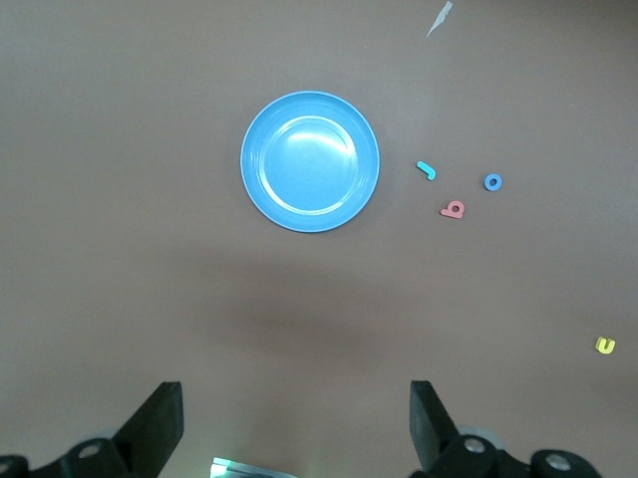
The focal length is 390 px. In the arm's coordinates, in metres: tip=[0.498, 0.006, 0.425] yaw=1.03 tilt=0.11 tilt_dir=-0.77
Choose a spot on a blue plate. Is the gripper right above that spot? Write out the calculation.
Blue plate: pixel (311, 161)
Where the gripper would land: (322, 230)
Offset right in the image ≈ -0.015 m
Offset up in the image ≈ 0.098 m
Image right, in the arm's axes = (cos(yaw), sin(yaw)) = (cos(1.03), sin(1.03)) = (0.515, 0.857)
Image up, in the arm's axes = (-sin(yaw), cos(yaw)) = (-0.857, 0.515)
Move = offset right * image right + offset up * image up = -0.015 * (0.515, 0.857) + 0.098 * (-0.857, 0.515) = (-0.092, 0.038) m
Goal = tip + move = (0.498, 0.006) + (-0.092, 0.038) = (0.406, 0.044) m
Length of the move = sqrt((-0.092)^2 + 0.038^2) = 0.100 m
Lined up (within 0.02 m)? 0.100 >= 0.02, so no
